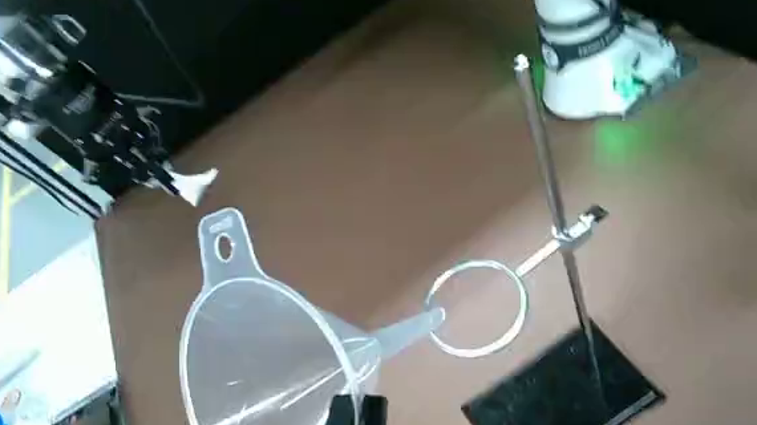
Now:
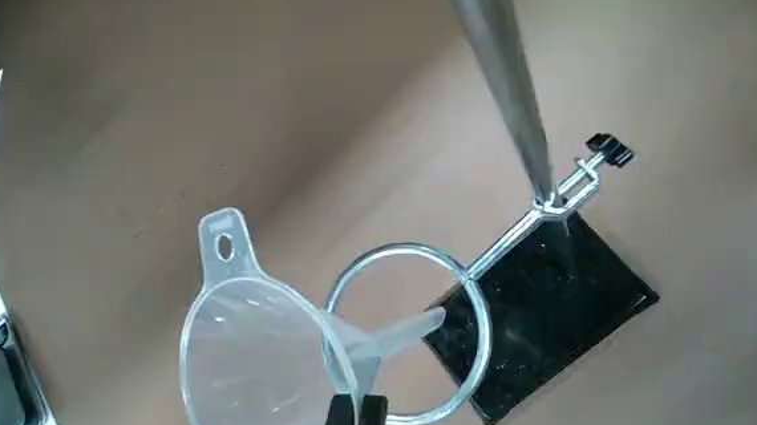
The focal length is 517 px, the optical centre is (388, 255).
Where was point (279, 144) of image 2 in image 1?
[371, 267]
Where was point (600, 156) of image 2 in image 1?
[591, 216]
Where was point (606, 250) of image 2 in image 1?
[621, 357]
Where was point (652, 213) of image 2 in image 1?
[658, 333]
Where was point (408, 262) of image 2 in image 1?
[462, 359]
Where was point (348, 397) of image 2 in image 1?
on the gripper
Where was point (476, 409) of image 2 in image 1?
out of view
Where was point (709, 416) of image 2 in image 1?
out of view
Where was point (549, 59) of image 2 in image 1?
hidden
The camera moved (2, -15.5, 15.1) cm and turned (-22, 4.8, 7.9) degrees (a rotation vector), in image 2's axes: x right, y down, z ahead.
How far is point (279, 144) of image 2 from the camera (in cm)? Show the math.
In image 1: (371, 267)
Lens distortion: small
With the camera's turn undone = (371, 267) rotated by (22, -4.8, -7.9) degrees = (312, 66)
Shift in y = 66 - 144 = -78 px
Pixels from centre = 66 - 255 = -189 px
Depth = (focal length × move down - pixels from centre × move ahead) / shift = (517 × (-15.5) - (-189) × 15.1) / (-78) = (-8013.5 - (-2853.9)) / (-78) = -5159.6 / (-78) = 66.1 cm
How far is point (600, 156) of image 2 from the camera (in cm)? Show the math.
In image 1: (591, 216)
Lens distortion: small
With the camera's turn undone = (591, 216) rotated by (22, -4.8, -7.9) degrees = (541, -24)
Shift in y = -24 - 156 = -180 px
Pixels from centre = -24 - 255 = -279 px
Depth = (focal length × move down - pixels from centre × move ahead) / shift = (517 × (-15.5) - (-279) × 15.1) / (-180) = (-8013.5 - (-4212.9)) / (-180) = -3800.6 / (-180) = 21.1 cm
